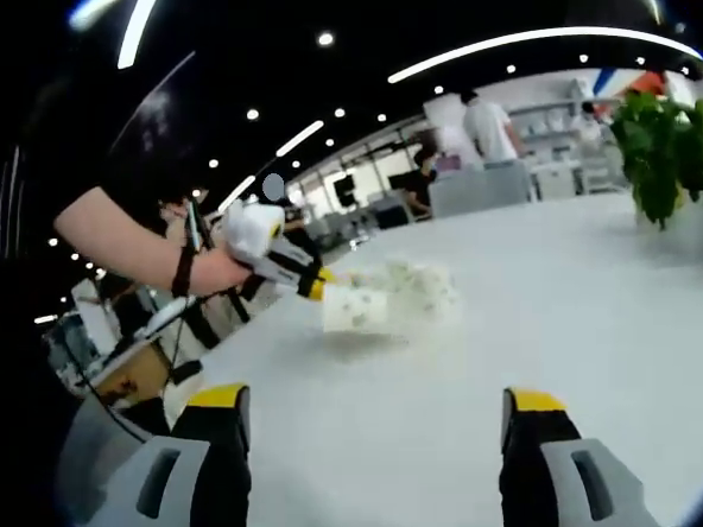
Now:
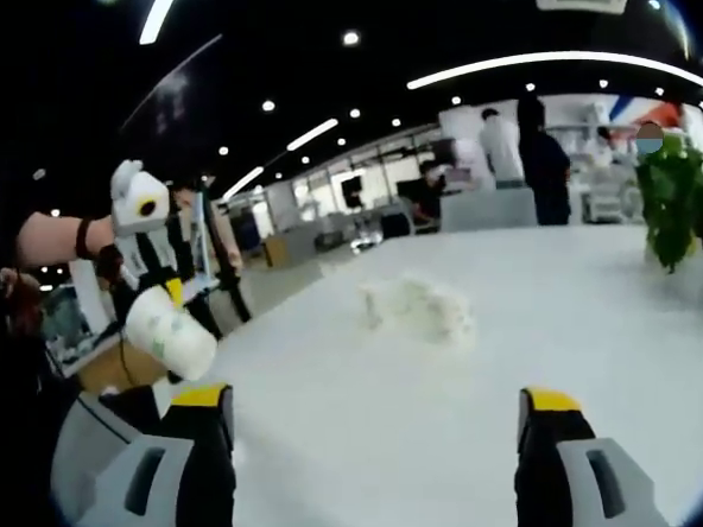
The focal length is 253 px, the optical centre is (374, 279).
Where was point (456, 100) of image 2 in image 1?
[439, 89]
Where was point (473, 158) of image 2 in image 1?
[460, 144]
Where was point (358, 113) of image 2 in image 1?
[342, 112]
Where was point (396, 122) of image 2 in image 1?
[381, 118]
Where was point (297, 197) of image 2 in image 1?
[292, 202]
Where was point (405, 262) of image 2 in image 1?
[398, 251]
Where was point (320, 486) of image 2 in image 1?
[315, 468]
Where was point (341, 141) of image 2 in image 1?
[329, 142]
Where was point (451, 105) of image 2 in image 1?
[435, 94]
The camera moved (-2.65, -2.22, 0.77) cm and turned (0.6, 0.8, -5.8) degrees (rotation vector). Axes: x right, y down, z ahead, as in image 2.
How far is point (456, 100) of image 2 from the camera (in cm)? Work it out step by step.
Same point in image 1: (439, 89)
Lens distortion: too large to triangulate
Depth by eye: about 370.8 cm
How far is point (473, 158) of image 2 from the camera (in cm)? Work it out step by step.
Same point in image 1: (460, 144)
Lens distortion: too large to triangulate
Depth by eye: about 281.9 cm
